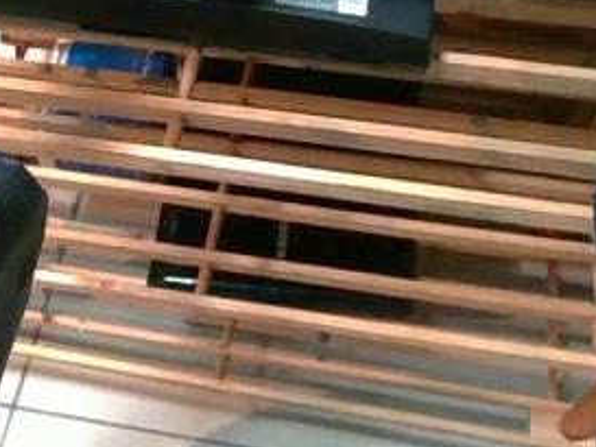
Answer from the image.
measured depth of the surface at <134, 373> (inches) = 32.9
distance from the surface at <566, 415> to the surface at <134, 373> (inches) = 15.1
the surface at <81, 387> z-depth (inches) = 33.1
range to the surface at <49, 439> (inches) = 32.5
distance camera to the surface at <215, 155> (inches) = 19.4
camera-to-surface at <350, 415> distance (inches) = 32.6
